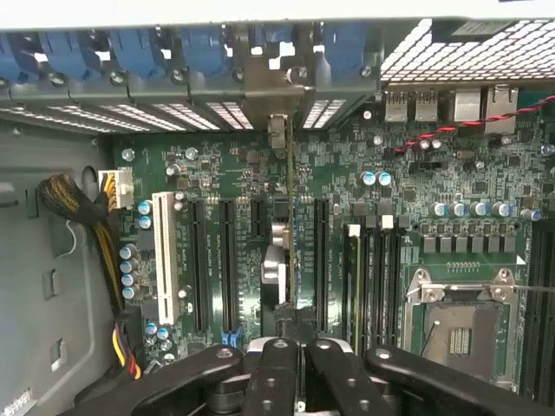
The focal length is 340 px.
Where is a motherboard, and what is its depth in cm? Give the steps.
Pixel: (405, 246)
Opposite edges: (122, 258), (529, 252)
Size in pixels = √((529 - 122)² + (258 - 252)²) = 407 px
Physical size ≈ 26.7 cm
Depth = focal length · physical size / size in pixels = 340 · 26.7 / 407 = 22.3 cm
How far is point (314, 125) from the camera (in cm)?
19.5
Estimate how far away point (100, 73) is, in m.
0.107
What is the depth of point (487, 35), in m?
0.086
